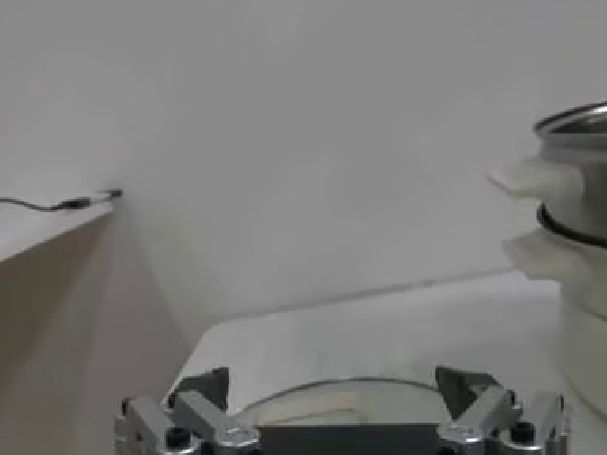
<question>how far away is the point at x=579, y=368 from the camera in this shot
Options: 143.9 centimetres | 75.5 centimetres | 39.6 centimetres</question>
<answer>39.6 centimetres</answer>
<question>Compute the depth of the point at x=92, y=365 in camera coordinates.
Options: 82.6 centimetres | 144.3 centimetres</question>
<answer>82.6 centimetres</answer>
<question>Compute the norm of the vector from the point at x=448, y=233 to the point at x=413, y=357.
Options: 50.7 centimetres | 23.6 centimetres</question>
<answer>23.6 centimetres</answer>
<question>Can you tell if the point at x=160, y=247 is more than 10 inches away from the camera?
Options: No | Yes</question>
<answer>Yes</answer>
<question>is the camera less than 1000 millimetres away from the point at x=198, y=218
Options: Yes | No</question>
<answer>Yes</answer>
